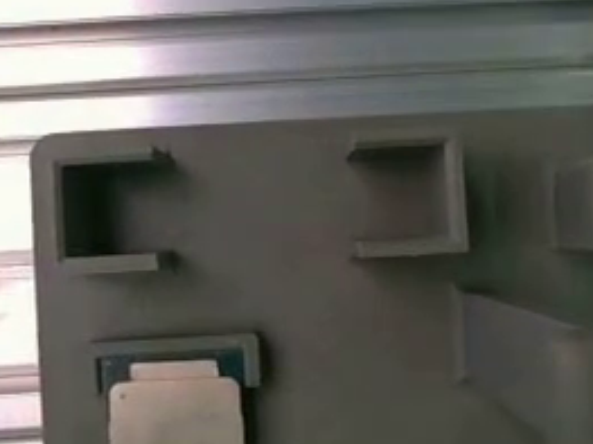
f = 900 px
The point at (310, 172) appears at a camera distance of 308 millimetres.
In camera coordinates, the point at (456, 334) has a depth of 306 millimetres.
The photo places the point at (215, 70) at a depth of 314 millimetres.
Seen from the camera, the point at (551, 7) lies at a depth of 317 millimetres.
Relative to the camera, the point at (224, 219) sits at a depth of 307 millimetres.
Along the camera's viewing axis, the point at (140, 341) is 295 millimetres out.
